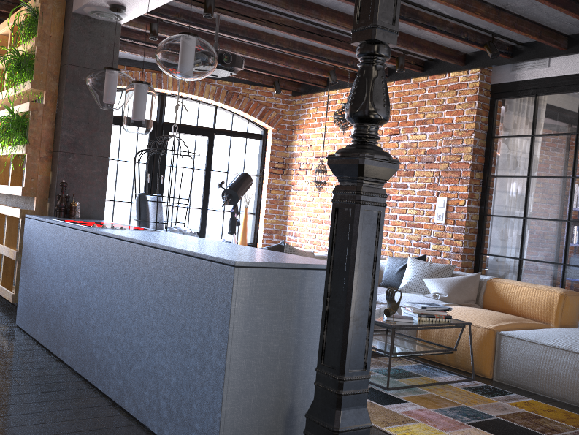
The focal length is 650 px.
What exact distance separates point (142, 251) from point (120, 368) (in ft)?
2.00

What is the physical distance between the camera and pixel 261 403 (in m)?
2.52

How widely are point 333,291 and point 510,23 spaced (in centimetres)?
352

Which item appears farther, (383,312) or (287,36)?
(287,36)

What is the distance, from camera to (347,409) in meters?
2.35

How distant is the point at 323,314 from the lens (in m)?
2.42

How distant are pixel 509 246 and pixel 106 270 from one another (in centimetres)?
404

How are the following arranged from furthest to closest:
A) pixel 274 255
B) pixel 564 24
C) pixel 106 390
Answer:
pixel 564 24
pixel 106 390
pixel 274 255

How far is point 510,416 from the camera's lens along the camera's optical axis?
3.73 metres

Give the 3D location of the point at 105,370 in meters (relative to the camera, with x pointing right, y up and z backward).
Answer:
(-0.96, -0.80, -3.33)

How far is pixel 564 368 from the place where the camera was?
4203 millimetres

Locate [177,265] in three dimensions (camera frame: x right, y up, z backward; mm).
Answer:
(-487, -205, -2780)

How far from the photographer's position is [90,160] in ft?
16.5

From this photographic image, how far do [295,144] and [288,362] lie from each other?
6.09m

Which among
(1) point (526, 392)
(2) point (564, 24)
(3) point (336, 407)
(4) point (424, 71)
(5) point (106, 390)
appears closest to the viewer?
(3) point (336, 407)

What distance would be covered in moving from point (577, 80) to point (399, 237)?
2.28 m

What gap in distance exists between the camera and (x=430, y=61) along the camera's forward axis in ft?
22.0

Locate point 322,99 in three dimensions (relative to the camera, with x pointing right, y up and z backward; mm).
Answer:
(407, 1467, -8108)

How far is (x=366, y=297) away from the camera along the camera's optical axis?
7.81ft

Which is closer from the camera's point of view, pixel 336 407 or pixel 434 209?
pixel 336 407

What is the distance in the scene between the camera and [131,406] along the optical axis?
10.0 ft

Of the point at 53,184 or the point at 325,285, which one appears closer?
the point at 325,285

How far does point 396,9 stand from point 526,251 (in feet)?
13.5
